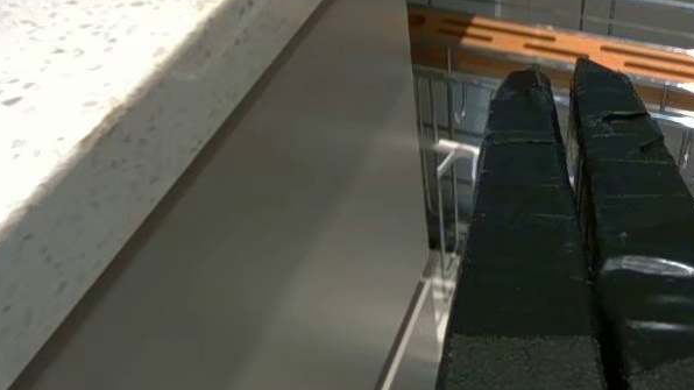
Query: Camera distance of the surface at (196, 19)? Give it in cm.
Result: ~24.2cm
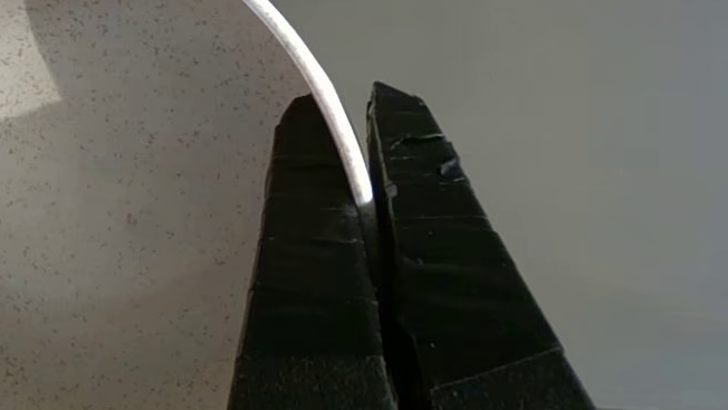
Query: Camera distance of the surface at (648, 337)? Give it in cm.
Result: ~27.5cm
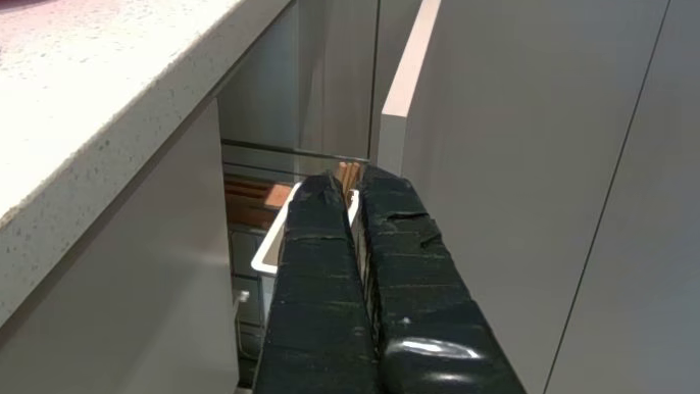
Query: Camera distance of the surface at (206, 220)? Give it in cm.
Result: ~51.1cm
